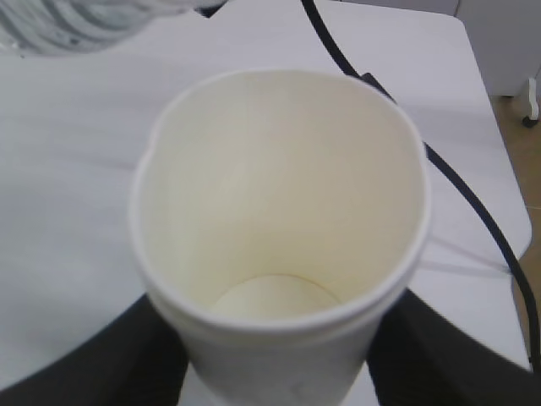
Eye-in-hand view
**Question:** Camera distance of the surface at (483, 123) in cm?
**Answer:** 35.2cm

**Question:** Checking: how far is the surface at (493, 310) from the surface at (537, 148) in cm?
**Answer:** 146.2cm

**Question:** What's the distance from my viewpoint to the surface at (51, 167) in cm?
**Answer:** 30.1cm

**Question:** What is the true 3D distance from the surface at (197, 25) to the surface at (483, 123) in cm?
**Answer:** 32.9cm

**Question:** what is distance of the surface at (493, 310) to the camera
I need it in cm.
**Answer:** 22.6cm

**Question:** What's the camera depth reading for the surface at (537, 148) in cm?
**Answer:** 143.7cm

